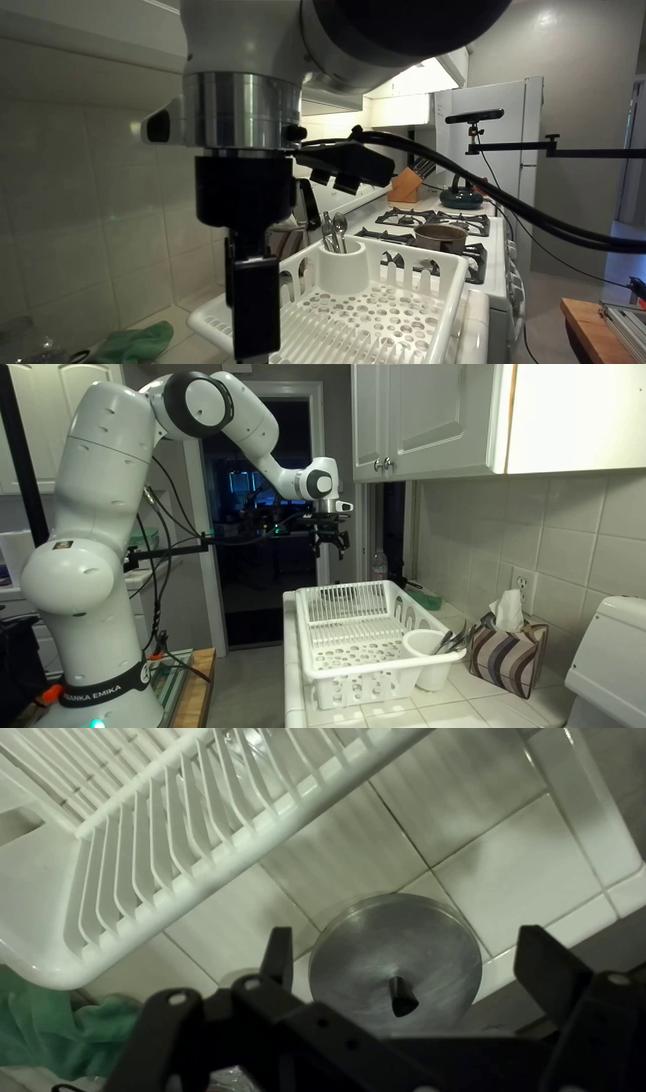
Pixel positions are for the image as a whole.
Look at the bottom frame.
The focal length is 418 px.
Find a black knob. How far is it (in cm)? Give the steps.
Location: (403, 1001)
Endpoints: (393, 977), (408, 1013)
Apparent span = √((408 − 393)² + (1013 − 977)²) = 39 px
Physical span ≈ 3.2 cm
Depth = focal length × physical span / apparent span = 418 × 3.2 / 39 = 34.3 cm
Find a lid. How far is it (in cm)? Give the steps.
Location: (359, 961)
Endpoints: (329, 923), (471, 1004)
Apparent span = √((471 − 329)² + (1004 − 923)²) = 163 px
Physical span ≈ 14.9 cm
Depth = focal length × physical span / apparent span = 418 × 14.9 / 163 = 38.2 cm
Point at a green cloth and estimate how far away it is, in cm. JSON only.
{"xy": [47, 1018], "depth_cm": 37.3}
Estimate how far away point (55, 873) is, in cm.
29.4
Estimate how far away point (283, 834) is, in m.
0.228
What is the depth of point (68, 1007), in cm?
37.5
